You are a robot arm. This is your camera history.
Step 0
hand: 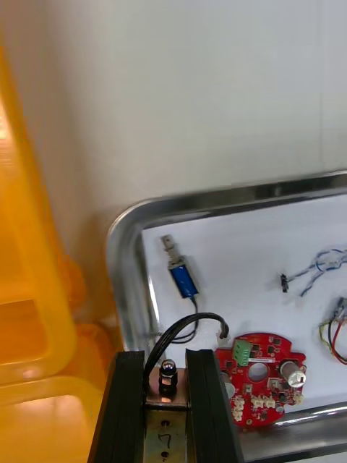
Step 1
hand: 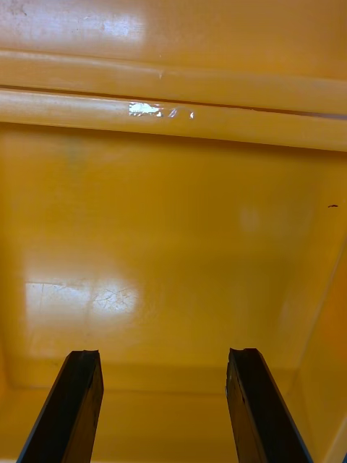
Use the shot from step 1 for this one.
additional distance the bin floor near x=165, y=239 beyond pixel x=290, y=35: 2.1 inches
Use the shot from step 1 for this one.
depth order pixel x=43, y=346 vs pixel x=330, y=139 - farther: pixel x=43, y=346
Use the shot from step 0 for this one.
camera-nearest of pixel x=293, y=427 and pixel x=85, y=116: pixel x=85, y=116
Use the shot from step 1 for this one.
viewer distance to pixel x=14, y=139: 7.8 inches
